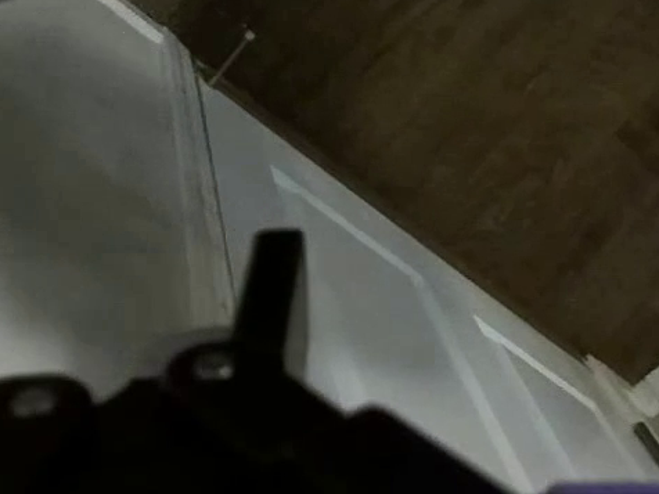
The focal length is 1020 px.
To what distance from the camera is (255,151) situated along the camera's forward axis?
1.483 m

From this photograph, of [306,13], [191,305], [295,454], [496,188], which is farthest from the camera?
[496,188]

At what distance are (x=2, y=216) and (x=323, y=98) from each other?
3.194 feet

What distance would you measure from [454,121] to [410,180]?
5.17 inches

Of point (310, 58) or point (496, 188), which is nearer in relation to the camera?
point (310, 58)

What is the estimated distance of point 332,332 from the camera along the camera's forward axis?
43.43 inches

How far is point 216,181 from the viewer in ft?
4.016

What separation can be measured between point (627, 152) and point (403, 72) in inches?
18.21

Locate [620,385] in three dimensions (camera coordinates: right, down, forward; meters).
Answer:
(0.600, 0.284, 2.077)

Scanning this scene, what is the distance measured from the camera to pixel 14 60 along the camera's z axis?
1055 millimetres

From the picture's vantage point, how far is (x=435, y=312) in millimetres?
1509

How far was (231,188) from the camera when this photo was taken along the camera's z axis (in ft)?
4.104

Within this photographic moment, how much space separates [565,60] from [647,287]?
526 millimetres

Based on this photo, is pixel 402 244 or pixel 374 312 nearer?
pixel 374 312

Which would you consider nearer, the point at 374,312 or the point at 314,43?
the point at 374,312

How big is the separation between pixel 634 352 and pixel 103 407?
6.677 feet

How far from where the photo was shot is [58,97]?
1.059 metres

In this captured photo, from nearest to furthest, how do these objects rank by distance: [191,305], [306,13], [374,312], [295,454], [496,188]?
[295,454], [191,305], [374,312], [306,13], [496,188]

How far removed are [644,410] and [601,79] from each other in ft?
2.335

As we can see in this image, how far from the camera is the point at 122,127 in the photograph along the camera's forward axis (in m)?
1.124

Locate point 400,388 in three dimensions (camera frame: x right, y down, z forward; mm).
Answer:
(79, 154, 1122)

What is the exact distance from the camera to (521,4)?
1655 millimetres

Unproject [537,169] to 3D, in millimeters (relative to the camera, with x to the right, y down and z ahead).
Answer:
(377, -141, 1810)
